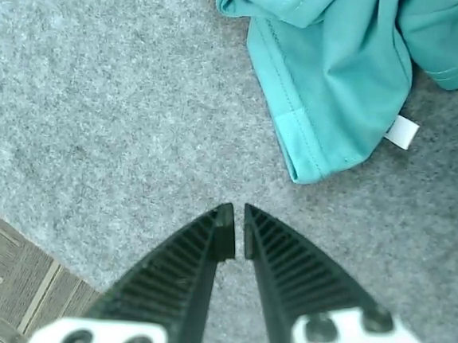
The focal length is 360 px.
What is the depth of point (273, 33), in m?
0.191
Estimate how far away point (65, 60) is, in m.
0.228
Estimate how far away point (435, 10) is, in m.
0.151
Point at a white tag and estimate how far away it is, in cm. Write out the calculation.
Location: (403, 132)
Endpoints: (394, 144), (409, 120)
Size in the image = sqrt((409 - 394)^2 + (144 - 120)^2) = 28 px
Actual size: about 1.4 cm
Depth = focal length * actual size / size in the image = 360 * 1.4 / 28 = 18.0 cm
